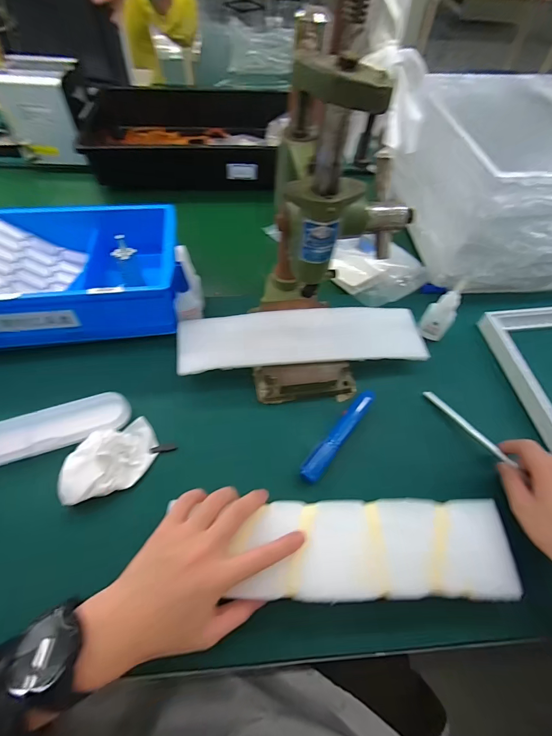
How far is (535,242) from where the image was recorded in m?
0.464

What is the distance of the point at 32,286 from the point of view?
48.4 centimetres

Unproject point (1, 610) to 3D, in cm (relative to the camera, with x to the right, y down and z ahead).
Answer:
(-37.4, 33.1, 47.2)

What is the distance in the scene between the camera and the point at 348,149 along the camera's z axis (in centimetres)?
38.7

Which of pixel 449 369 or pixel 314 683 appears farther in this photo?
pixel 449 369

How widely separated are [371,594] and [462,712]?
0.936 meters

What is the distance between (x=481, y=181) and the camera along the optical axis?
0.424 meters

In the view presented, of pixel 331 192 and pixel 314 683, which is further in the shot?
pixel 314 683

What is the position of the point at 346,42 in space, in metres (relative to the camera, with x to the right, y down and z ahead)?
(0.043, -0.199, 0.212)

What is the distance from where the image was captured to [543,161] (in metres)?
0.464

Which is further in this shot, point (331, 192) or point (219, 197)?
point (219, 197)

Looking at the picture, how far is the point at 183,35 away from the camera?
881 mm

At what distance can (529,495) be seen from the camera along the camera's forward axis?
34.8 centimetres

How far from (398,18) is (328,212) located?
0.181 metres

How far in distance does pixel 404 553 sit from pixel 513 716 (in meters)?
0.865

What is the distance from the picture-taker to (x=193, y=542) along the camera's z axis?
293 mm

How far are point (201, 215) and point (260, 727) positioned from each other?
85.8 cm

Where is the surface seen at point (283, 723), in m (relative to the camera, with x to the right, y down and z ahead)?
(0.008, 0.388, 0.377)

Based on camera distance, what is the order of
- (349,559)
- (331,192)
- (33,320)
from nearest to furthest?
1. (331,192)
2. (349,559)
3. (33,320)

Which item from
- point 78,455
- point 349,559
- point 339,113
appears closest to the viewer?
point 339,113

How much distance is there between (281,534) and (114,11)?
1.048 meters

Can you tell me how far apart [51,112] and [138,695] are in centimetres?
122.1

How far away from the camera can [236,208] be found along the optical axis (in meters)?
0.789
